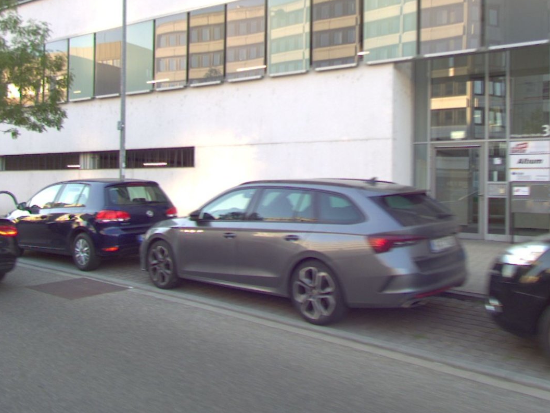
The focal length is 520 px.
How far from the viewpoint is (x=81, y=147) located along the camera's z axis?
58.4ft

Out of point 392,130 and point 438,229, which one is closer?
point 438,229

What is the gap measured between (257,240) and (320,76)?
26.1 ft

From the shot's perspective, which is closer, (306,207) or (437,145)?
(306,207)

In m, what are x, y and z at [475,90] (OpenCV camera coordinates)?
(6.39, -3.56, 16.13)

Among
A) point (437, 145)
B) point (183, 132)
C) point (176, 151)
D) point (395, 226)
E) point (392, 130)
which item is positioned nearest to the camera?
point (395, 226)

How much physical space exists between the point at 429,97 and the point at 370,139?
3179 mm

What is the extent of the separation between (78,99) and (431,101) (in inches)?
461

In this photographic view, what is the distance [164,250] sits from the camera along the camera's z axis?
7022 mm

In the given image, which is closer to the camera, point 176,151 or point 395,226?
point 395,226

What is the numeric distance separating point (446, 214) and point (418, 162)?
8282 millimetres

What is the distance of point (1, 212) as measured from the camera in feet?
20.9

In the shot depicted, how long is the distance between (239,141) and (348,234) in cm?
951

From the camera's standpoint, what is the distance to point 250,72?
1384 centimetres

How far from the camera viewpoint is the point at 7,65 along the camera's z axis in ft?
41.5

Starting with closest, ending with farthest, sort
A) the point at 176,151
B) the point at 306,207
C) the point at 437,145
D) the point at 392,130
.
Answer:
the point at 306,207 < the point at 392,130 < the point at 437,145 < the point at 176,151

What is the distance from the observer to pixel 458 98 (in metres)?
16.3

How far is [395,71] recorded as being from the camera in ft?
38.6

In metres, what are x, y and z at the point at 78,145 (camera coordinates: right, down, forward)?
(-6.70, -2.04, 17.87)

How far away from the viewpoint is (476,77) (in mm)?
13229

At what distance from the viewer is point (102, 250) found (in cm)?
823

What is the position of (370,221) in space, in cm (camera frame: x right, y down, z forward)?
(92, 14, 496)

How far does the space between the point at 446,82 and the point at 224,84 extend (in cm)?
684
